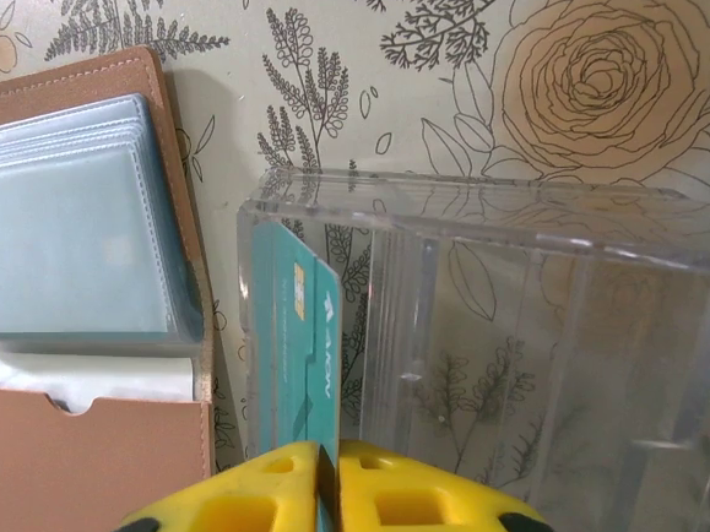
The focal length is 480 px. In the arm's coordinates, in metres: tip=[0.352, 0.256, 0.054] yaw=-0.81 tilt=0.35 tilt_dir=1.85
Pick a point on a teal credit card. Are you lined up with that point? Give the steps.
Teal credit card: pixel (324, 354)
Spot straight below the gripper: (372, 369)
Offset right in the image ≈ 0.001 m
Offset up in the image ≈ 0.025 m
Image right, in the arm's axes = (cos(yaw), sin(yaw)) = (cos(-0.81), sin(-0.81)) = (0.689, -0.724)
Image up, in the arm's axes = (-sin(yaw), cos(yaw)) = (0.724, 0.689)
Move = offset right * image right + offset up * image up = 0.001 * (0.689, -0.724) + 0.025 * (0.724, 0.689) = (0.019, 0.017) m
Goal = tip + move = (0.352, 0.256) + (0.019, 0.017) = (0.371, 0.273) m
Length of the move = sqrt(0.019^2 + 0.017^2) = 0.025 m
Lined up (within 0.02 m)? 0.025 >= 0.02, so no
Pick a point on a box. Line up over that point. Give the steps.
Box: pixel (477, 305)
Spot straight below the gripper: (372, 369)
Offset right in the image ≈ 0.026 m
Offset up in the image ≈ 0.022 m
Image right, in the arm's axes = (cos(yaw), sin(yaw)) = (cos(-0.81), sin(-0.81)) = (0.689, -0.724)
Image up, in the arm's axes = (-sin(yaw), cos(yaw)) = (0.724, 0.689)
Move = offset right * image right + offset up * image up = 0.026 * (0.689, -0.724) + 0.022 * (0.724, 0.689) = (0.034, -0.004) m
Goal = tip + move = (0.352, 0.256) + (0.034, -0.004) = (0.386, 0.252) m
Length of the move = sqrt(0.034^2 + (-0.004)^2) = 0.034 m
Already lined up (within 0.02 m)? 0.034 >= 0.02, so no
